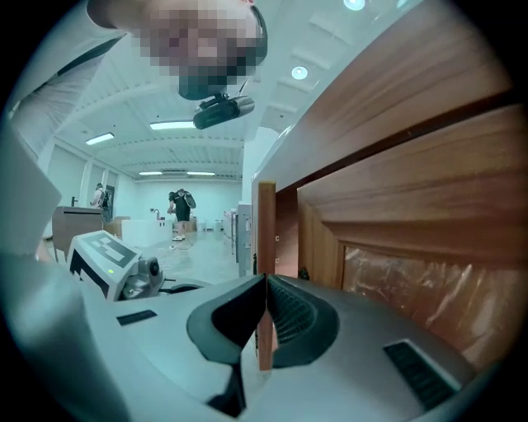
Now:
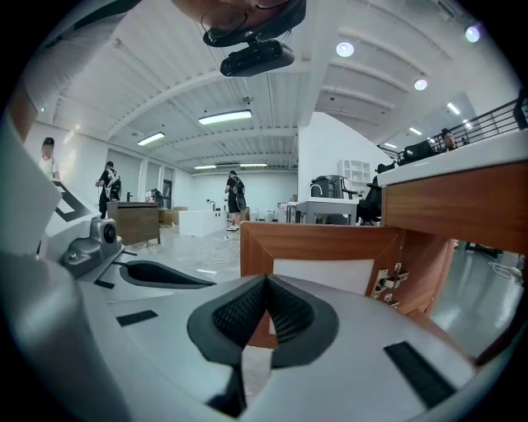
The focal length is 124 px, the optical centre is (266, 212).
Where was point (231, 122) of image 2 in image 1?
[181, 130]
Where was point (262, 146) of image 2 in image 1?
[210, 155]
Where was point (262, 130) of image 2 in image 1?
[211, 140]
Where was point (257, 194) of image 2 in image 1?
[204, 203]
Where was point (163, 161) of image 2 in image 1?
[108, 165]
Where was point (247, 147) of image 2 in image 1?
[196, 156]
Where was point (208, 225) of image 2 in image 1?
[152, 235]
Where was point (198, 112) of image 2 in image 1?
[150, 117]
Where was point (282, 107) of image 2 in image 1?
[231, 121]
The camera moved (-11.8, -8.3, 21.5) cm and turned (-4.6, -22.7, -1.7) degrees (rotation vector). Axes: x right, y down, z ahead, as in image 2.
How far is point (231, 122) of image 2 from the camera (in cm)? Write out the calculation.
In image 1: (181, 130)
Lens distortion: too large to triangulate
Depth ≈ 292.1 cm
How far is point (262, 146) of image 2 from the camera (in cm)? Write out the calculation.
In image 1: (210, 155)
Lens distortion: too large to triangulate
Depth ≈ 431.4 cm
